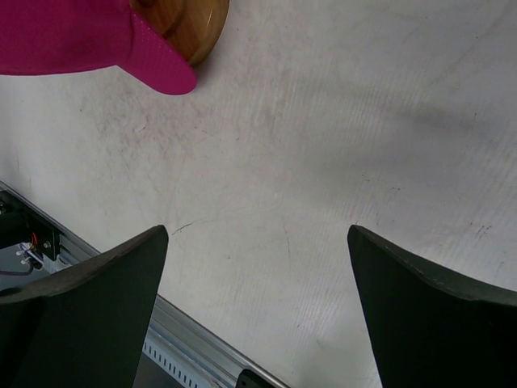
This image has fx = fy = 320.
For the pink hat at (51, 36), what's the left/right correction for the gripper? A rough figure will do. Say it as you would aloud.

one hundred twenty-three millimetres to the left

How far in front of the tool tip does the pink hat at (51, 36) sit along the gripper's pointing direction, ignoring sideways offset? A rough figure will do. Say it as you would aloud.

one hundred twelve millimetres

